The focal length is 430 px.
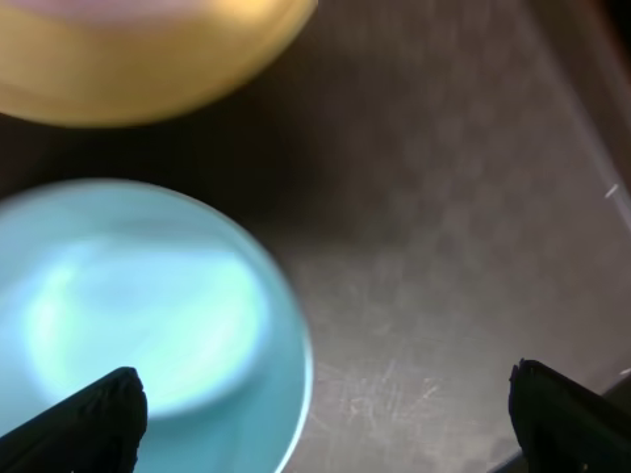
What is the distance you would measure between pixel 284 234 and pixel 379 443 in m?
0.103

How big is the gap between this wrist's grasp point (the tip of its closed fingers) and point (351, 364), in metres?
0.094

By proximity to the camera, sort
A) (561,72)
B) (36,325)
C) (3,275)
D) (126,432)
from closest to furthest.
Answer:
1. (126,432)
2. (3,275)
3. (36,325)
4. (561,72)

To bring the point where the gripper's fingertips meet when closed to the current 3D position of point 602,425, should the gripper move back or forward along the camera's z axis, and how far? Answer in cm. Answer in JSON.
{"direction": "back", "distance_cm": 3.0}

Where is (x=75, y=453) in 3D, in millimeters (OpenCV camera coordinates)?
(-39, 36, 70)

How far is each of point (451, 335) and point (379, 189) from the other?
2.87 inches

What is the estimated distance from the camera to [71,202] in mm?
136

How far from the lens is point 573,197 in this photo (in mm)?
190

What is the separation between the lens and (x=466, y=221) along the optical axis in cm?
18.6

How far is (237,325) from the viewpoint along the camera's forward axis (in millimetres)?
179

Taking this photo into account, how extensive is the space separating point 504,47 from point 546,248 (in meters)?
0.091

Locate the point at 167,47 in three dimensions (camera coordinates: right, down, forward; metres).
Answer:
(-0.056, -0.071, 0.162)

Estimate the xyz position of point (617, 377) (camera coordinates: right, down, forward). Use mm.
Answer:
(145, 68, 200)

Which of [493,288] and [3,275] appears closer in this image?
[3,275]

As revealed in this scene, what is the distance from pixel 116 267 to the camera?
0.172 meters

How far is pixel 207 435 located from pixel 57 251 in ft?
0.299

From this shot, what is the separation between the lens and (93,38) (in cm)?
15.9

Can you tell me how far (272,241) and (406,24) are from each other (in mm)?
106

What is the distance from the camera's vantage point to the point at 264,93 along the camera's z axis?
174 mm

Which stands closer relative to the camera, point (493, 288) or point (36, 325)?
point (36, 325)

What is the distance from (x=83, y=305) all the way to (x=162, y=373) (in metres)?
0.042

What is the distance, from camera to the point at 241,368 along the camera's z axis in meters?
0.180

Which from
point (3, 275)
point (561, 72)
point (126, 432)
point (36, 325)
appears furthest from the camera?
point (561, 72)

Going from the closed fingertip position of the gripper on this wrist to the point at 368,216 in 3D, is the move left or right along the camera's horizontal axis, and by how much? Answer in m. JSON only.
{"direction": "right", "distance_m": 0.022}

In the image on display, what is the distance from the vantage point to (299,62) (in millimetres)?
174

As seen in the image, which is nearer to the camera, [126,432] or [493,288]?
[126,432]

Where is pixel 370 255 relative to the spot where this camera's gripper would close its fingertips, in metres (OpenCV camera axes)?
(0.023, -0.026, 0.088)
